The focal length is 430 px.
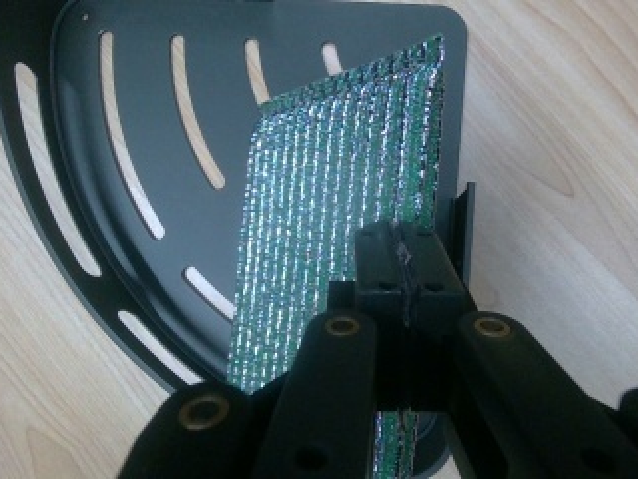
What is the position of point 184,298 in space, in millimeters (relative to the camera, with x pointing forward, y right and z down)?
(223, -67, 30)

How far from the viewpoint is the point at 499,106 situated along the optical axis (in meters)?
0.212

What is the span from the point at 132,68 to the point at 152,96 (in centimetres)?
2.0

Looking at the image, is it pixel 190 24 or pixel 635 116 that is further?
pixel 190 24

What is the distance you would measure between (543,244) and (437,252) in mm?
139

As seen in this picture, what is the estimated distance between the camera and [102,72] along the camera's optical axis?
24.0 cm

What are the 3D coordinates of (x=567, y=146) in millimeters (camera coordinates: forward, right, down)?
(206, 123, -46)

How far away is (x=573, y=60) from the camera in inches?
8.23

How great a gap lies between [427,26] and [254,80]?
9.4cm

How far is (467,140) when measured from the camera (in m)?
0.213

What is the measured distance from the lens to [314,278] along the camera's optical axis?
6.11 inches

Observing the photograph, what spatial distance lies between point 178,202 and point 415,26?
152mm

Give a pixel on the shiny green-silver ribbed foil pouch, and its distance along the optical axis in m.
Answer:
(341,188), 0.151 m

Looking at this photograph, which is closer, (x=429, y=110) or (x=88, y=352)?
(x=429, y=110)

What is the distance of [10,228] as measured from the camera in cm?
24.1

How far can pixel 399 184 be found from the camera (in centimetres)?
12.5

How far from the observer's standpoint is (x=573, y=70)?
0.684 feet

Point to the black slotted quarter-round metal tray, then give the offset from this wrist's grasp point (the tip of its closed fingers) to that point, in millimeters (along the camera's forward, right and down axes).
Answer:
(76,128), offset (127, -145, -65)

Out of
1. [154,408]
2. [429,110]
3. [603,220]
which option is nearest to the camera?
[429,110]
